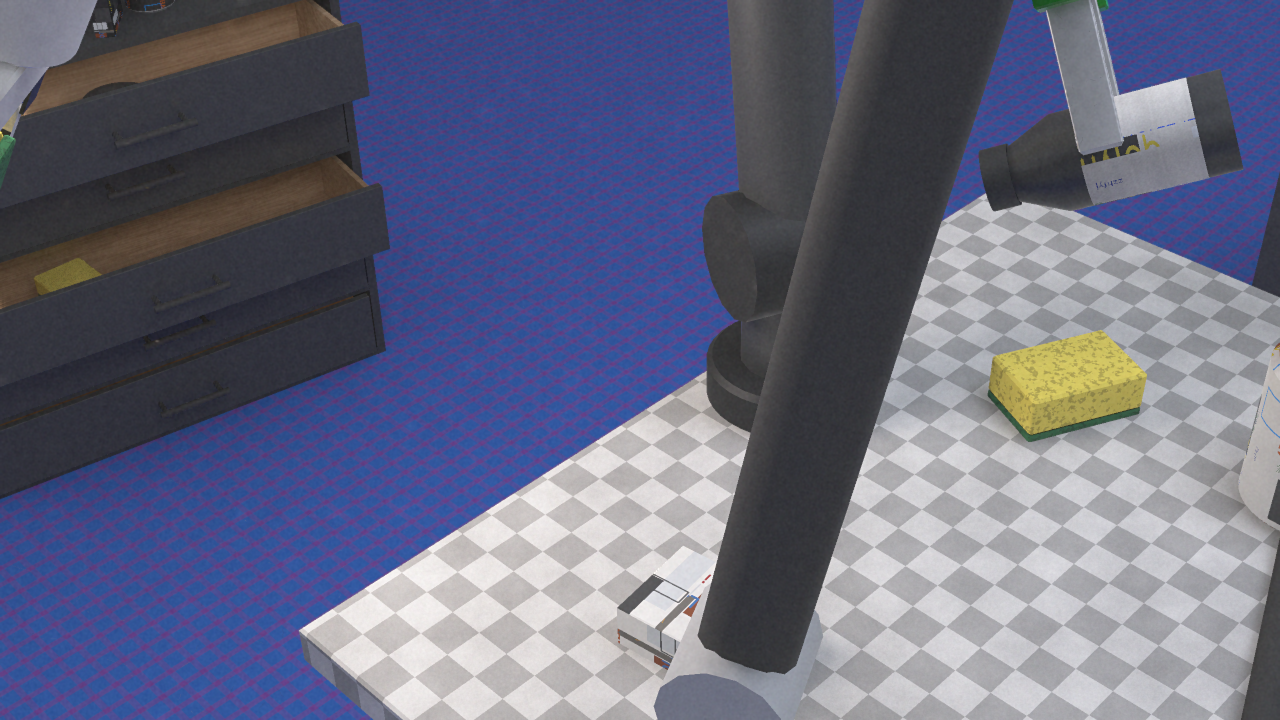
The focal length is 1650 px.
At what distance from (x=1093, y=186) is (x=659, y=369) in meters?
1.90

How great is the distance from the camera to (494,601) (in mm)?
1036

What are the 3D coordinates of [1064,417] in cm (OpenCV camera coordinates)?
(29.6, 4.0, 114.9)

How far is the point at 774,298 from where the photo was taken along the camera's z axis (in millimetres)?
1091

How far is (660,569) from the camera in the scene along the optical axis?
1012 millimetres

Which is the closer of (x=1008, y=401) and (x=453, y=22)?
(x=1008, y=401)

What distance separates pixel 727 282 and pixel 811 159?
10.9 centimetres

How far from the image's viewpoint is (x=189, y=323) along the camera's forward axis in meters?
2.43

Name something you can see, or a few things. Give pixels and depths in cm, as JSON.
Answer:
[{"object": "bottle", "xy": [1146, 160], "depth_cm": 73.9}]

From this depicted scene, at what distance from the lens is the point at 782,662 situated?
809 millimetres

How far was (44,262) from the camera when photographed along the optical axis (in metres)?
2.36

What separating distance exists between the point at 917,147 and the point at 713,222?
0.51m

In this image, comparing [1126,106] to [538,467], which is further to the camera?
[538,467]

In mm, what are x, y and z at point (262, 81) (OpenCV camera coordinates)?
(-501, -370, 2189)

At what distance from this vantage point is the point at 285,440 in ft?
8.22

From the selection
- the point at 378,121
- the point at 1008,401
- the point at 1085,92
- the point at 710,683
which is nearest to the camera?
the point at 1085,92

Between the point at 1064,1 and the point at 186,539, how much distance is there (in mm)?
1854

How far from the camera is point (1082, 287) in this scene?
4.286 ft
